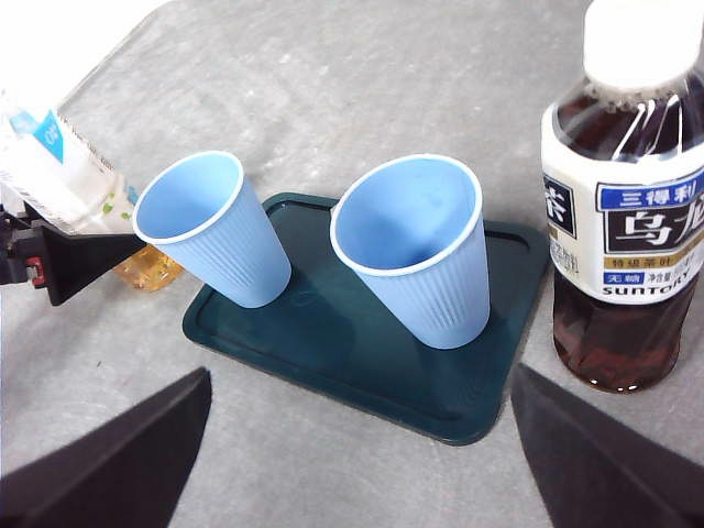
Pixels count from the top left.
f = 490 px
Depth of pixel 606,506 from the viewer? Answer: ~0.083 m
Depth of pixel 392,374 from the viewer? Answer: ~0.326 m
Depth of pixel 1,158 from the viewer? Answer: ~0.330 m
Depth of pixel 455,461 from the viewer? Answer: ~0.285 m
Depth of pixel 323,454 from the viewer? Answer: ~0.314 m
Depth of pixel 277,262 from the viewer? Answer: ~0.383 m
I'd like the distance from the camera to pixel 106,31. Answer: ~0.828 m
What is the distance between pixel 392,374 and pixel 277,262, measured point to point? Answer: ~0.126 m
